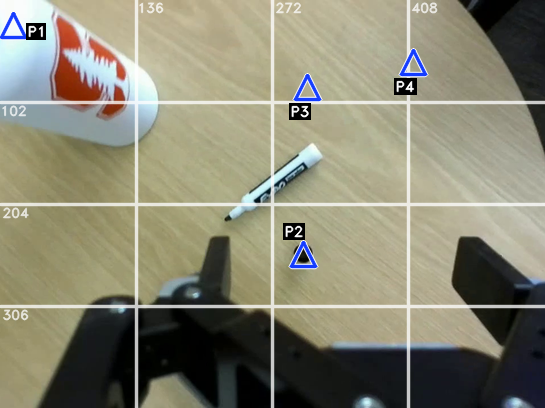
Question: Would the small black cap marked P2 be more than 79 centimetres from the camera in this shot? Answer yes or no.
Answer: No

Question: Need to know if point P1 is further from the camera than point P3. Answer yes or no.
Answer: No

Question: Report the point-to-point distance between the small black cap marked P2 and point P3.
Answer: 17 centimetres

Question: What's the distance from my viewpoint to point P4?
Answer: 42 centimetres

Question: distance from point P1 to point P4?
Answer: 34 centimetres

